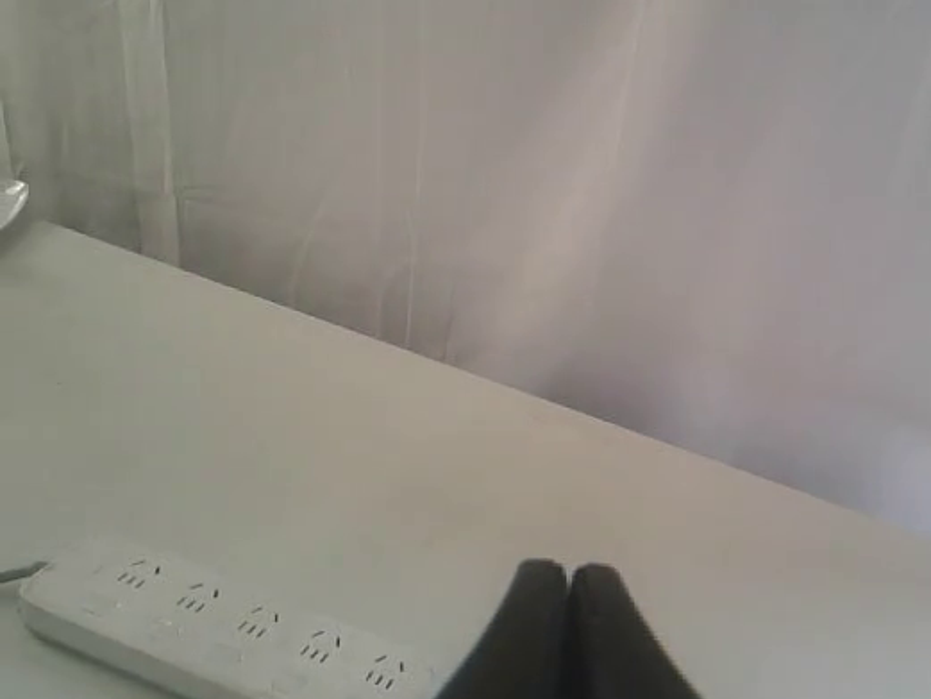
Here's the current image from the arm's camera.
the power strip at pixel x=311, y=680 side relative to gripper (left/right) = Left.
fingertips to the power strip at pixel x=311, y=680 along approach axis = 28.1 cm.
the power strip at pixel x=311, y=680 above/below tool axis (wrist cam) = Down: 23.1 cm.
